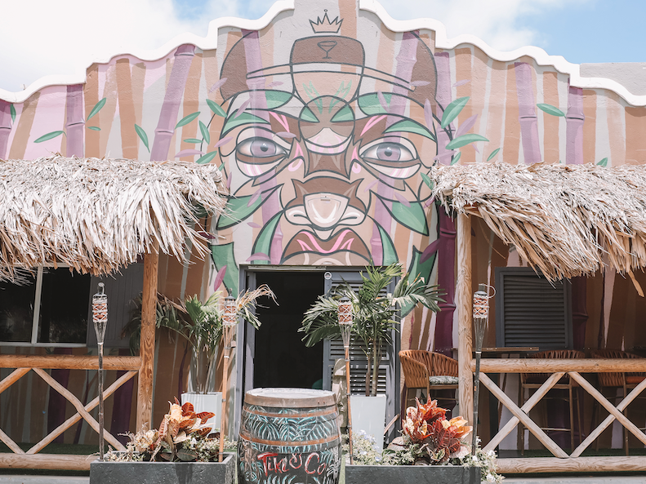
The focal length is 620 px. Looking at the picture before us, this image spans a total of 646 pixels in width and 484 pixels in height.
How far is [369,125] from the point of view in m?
6.89

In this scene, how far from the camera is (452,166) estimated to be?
6.26 metres

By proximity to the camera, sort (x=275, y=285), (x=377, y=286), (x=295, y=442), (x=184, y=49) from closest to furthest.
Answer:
(x=295, y=442), (x=377, y=286), (x=184, y=49), (x=275, y=285)

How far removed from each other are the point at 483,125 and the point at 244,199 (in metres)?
2.82

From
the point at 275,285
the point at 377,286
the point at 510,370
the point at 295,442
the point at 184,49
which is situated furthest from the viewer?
the point at 275,285

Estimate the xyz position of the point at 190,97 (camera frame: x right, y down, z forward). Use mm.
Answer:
(-1497, -1654, 7147)

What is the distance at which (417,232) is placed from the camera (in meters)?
6.65

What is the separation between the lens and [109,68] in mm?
7325

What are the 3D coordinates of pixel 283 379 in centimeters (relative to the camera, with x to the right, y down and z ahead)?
(-65, 237, 1076)

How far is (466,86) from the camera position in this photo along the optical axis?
696 centimetres

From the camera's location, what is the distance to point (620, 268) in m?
4.83

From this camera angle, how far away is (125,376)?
526 centimetres

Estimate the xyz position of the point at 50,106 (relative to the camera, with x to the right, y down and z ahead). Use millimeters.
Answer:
(-3145, -1578, 7394)

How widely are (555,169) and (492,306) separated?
1730mm

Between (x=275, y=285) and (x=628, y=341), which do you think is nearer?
(x=628, y=341)

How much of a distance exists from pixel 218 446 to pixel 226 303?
96 centimetres

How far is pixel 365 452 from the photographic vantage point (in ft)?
13.1

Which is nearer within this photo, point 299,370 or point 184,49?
point 184,49

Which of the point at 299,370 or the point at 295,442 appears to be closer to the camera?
the point at 295,442

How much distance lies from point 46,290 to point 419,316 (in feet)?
13.3

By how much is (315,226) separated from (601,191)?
2997 millimetres

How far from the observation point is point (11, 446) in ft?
17.6

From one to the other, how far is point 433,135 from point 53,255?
4.02 m
